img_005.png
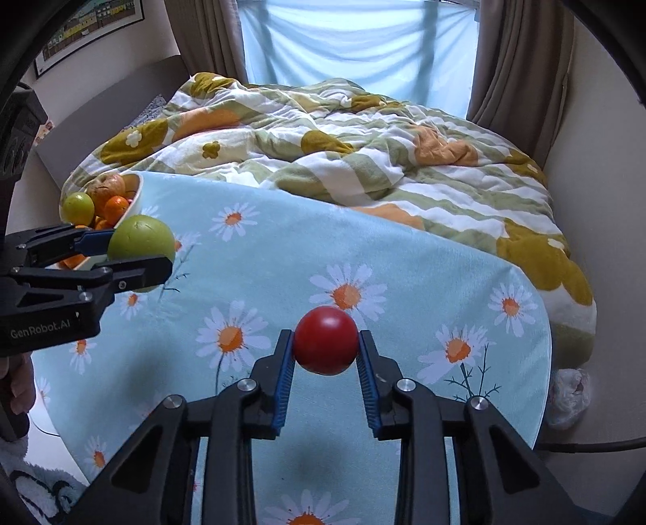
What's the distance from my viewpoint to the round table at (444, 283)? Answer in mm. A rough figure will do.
196 mm.
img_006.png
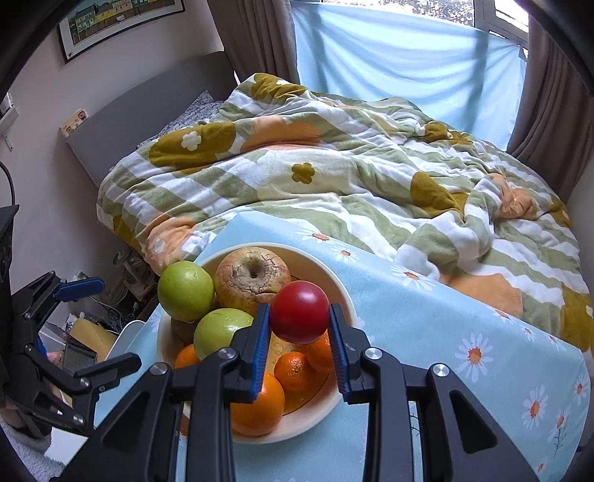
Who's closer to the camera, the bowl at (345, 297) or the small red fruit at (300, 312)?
The small red fruit.
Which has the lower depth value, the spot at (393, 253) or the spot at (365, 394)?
The spot at (365, 394).
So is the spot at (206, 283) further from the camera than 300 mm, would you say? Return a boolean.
False
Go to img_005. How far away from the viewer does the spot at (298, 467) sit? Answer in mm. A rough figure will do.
128 mm.
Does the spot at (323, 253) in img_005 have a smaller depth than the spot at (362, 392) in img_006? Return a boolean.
False
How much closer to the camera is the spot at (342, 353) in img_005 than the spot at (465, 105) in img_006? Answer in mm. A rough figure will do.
670 mm.
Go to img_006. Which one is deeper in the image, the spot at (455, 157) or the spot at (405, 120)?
The spot at (405, 120).
